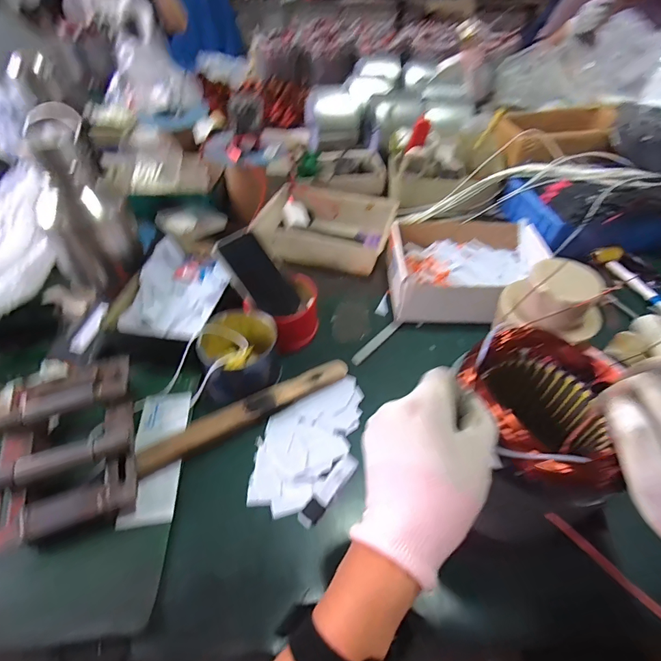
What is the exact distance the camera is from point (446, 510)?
238 mm

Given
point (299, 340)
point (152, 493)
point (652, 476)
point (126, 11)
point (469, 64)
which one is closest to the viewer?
point (652, 476)

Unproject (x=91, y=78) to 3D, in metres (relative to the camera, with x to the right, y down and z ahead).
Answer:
(-0.890, -0.938, 1.443)

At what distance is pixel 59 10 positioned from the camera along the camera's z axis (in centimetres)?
154.7

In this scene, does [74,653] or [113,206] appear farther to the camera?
[113,206]

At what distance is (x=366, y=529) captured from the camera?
25.2 cm

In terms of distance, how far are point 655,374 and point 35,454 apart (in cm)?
56.9

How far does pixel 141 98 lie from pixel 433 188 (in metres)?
0.933

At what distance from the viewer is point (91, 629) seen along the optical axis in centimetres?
33.6

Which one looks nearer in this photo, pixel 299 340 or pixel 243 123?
pixel 299 340

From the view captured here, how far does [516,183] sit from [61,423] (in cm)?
87.8

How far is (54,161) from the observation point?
0.510 meters

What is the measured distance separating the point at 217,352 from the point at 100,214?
0.909 feet

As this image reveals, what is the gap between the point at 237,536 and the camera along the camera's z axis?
0.393 meters

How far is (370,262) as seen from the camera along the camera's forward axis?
0.684 meters

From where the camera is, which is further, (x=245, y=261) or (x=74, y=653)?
(x=245, y=261)

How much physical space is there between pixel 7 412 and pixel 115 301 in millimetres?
187

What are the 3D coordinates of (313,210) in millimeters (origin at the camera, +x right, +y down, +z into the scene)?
(-35, -245, 787)

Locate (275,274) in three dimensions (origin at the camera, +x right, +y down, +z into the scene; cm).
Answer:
(-8.3, -8.4, 58.4)

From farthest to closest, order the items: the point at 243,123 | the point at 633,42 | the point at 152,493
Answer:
1. the point at 633,42
2. the point at 243,123
3. the point at 152,493

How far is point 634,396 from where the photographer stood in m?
0.275

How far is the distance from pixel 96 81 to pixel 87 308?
133.4 cm

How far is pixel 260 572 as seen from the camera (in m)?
0.376
